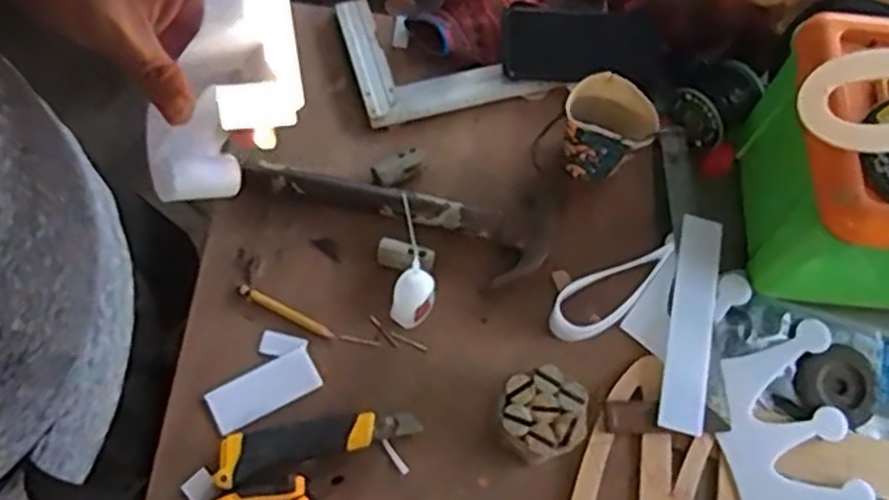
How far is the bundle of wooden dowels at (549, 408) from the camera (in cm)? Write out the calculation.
Edge pixels: (543, 364), (543, 462)
Actual size ~ 8.2 cm
Size in pixels = 462 - 364 = 98 px
Focal length ~ 790 px
Depth = focal length * actual size / size in pixels = 790 * 8.2 / 98 = 66.1 cm
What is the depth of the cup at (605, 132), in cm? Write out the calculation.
Edge pixels: (602, 72), (602, 179)
Actual size ~ 10.2 cm
Size in pixels = 179 - 72 = 107 px
Depth = focal length * actual size / size in pixels = 790 * 10.2 / 107 = 75.3 cm
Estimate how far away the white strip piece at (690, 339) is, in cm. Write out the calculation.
Edge pixels: (701, 218), (678, 431)
Actual size ~ 19.6 cm
Size in pixels = sqrt((701 - 678)**2 + (431 - 218)**2) = 214 px
Depth = focal length * actual size / size in pixels = 790 * 19.6 / 214 = 72.4 cm
